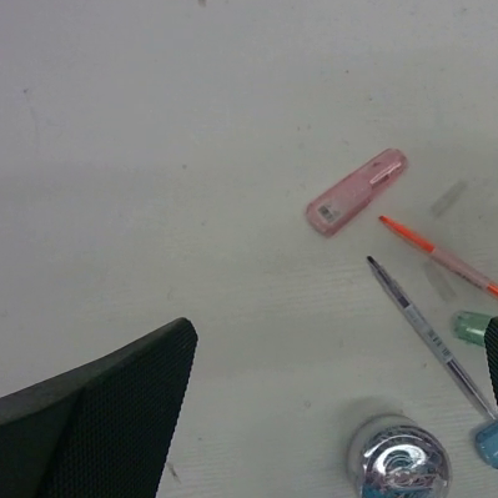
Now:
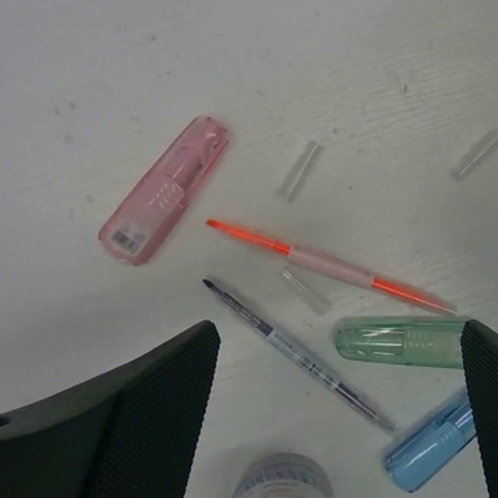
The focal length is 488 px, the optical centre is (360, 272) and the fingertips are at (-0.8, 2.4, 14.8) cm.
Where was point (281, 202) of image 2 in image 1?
[431, 216]
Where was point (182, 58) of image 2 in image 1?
[385, 113]
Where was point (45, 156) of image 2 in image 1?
[283, 153]
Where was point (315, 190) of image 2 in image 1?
[456, 213]
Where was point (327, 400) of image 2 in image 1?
[439, 371]
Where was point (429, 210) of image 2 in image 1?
out of view
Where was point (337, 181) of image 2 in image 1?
[472, 211]
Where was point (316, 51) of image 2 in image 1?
[471, 126]
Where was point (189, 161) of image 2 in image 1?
[382, 173]
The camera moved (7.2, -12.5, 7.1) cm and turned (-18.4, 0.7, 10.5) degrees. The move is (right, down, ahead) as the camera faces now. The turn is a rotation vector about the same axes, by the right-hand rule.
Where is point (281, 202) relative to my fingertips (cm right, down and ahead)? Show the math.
Match in image 1: (431, 216)
Lens distortion: small
Corrected for the turn = (431, 216) rotated by (18.4, -0.7, -10.5) degrees = (404, 33)
Parallax in y = 33 − 202 = -169 px
Pixels from centre = 33 − 272 = -239 px
Depth = (focal length × move down − pixels from centre × move ahead) / parallax = (488 × (-12.5) − (-239) × 7.1) / (-169) = (-6100 − (-1696.9)) / (-169) = -4403.1 / (-169) = 26.1 cm
Right of the camera = (x − centre x) × depth / focal length = (281 − 360) × 26.1 / 488 = -4.2 cm
Down from the camera = (y − centre y) × depth / focal length = (202 − 272) × 26.1 / 488 = -3.7 cm
From the fingertips = (right, down, depth) − fingertips = (-4.2, -3.7, 26.1) − (-0.8, 2.4, 14.8) = (-3.4, -6.1, 11.3) cm
Would closing now pinch that exact spot? no
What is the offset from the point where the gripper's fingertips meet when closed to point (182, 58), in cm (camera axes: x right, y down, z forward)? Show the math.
Match in image 1: (385, 113)
Lens distortion: small
Corrected for the turn = (385, 113) rotated by (18.4, -0.7, -10.5) degrees = (332, -89)
Parallax in x = 332 − 182 = 150 px
Pixels from centre = 332 − 360 = -28 px
Depth = (focal length × move right − pixels from centre × move ahead) / parallax = (488 × 7.2 − (-28) × 7.1) / 150 = (3513.6 − (-198.8)) / 150 = 3712.4 / 150 = 24.7 cm
Right of the camera ≈ -9.1 cm
Down from the camera ≈ -11.0 cm
From the fingertips = (right, down, depth) − fingertips = (-9.1, -11.0, 24.7) − (-0.8, 2.4, 14.8) = (-8.3, -13.4, 9.9) cm
Would closing now pinch that exact spot? no
